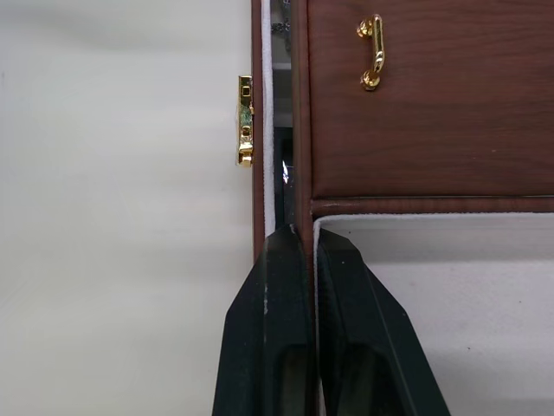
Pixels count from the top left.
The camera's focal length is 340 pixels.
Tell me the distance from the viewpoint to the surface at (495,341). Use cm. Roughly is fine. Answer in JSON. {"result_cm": 11}
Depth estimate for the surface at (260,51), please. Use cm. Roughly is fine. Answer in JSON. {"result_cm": 11}
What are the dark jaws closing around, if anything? They are around a thin reddish-brown edge of the lined box.
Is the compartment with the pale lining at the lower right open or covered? Open
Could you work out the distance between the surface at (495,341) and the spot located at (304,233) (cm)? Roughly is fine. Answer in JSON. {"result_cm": 8}
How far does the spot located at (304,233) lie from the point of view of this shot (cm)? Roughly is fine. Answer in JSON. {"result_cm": 8}
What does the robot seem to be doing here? Handling a wooden-look box
